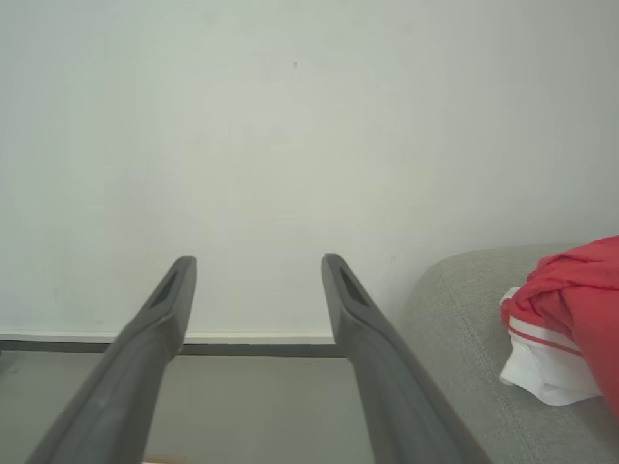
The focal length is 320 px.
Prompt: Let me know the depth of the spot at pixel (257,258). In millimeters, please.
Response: Roughly 593 mm

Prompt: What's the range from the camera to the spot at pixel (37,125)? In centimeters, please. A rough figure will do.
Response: Roughly 48 cm

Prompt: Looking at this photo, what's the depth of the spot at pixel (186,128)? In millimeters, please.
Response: Roughly 481 mm

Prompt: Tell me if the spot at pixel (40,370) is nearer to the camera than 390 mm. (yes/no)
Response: No

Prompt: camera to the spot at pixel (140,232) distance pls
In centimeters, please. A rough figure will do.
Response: Roughly 57 cm

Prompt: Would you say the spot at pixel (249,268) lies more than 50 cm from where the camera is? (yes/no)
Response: Yes

